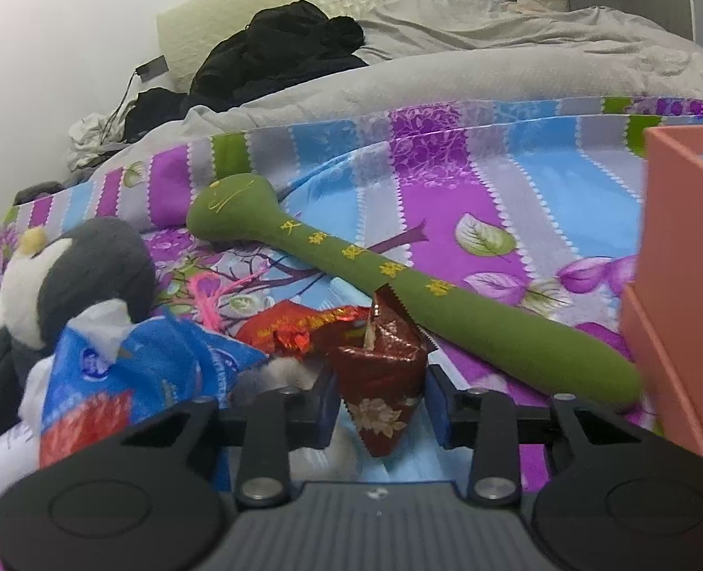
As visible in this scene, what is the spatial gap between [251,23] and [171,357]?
87.9 centimetres

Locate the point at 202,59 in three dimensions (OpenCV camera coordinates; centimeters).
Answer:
(-68.3, -100.2, 148.6)

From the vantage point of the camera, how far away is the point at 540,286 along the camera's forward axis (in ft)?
0.741

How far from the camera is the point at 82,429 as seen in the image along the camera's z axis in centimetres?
14.1

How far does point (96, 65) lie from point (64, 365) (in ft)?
6.928

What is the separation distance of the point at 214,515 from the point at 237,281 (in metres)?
0.277

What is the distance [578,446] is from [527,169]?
1.069 feet

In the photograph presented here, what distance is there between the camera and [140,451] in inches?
2.68

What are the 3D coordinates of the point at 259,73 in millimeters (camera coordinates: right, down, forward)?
(-201, -446, 742)

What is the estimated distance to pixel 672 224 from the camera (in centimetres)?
11.9

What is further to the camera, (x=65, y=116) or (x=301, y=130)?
(x=65, y=116)

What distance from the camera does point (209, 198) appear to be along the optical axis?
0.395 m

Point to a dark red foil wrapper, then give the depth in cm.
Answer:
[381,376], 15.6 cm

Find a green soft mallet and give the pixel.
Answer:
(400, 285)

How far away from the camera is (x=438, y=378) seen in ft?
0.435

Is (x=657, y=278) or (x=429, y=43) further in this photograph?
(x=429, y=43)

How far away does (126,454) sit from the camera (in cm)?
6.6

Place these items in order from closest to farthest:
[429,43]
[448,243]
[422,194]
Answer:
[448,243], [422,194], [429,43]

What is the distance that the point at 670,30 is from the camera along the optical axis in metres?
1.026
